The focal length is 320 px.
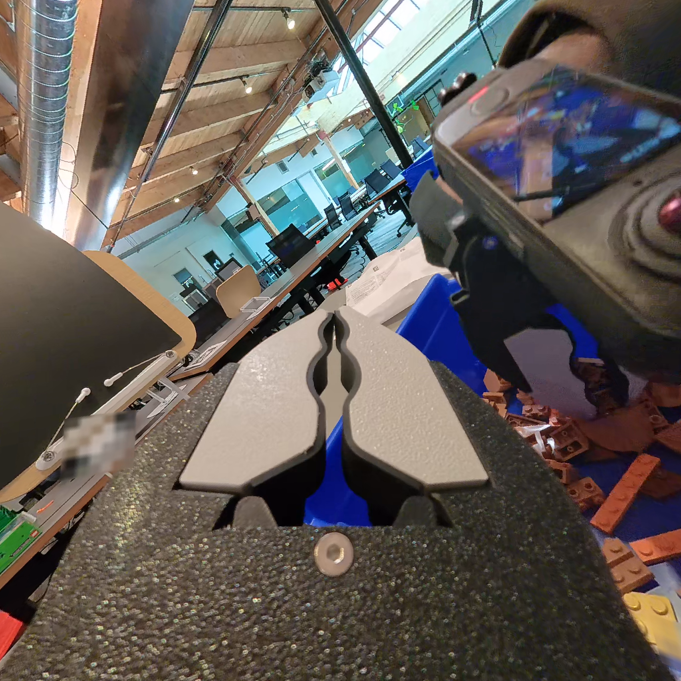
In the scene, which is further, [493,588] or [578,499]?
[578,499]

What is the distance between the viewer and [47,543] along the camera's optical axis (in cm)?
128.3

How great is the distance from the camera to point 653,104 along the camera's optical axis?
0.247 feet

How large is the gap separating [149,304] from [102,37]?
3.098m

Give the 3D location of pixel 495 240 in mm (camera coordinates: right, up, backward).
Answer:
(63, 40, -129)

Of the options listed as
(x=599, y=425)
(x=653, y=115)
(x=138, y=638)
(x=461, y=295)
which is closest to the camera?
(x=138, y=638)

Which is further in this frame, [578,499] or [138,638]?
[578,499]

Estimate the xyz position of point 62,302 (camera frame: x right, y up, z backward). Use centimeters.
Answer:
(-41.8, 5.7, -47.9)

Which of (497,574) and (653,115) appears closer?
(497,574)

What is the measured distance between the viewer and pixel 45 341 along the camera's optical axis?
45.0 centimetres

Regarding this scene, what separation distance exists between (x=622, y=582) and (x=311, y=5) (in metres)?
6.721

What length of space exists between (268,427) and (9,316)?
0.579 meters

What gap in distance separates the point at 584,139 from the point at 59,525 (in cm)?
177.9

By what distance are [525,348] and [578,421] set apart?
0.273 feet

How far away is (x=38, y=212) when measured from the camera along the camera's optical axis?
3.237 meters

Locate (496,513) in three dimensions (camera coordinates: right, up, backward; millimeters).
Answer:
(28, -31, -59)

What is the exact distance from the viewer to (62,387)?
1.447ft

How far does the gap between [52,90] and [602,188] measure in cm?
324.4

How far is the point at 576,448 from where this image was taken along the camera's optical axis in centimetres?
19.6

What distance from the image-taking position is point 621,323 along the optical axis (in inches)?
2.63

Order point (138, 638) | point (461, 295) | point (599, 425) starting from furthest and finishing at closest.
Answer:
point (599, 425) → point (461, 295) → point (138, 638)

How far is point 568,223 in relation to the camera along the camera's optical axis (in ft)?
0.250

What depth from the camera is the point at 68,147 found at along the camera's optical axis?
9.744 ft
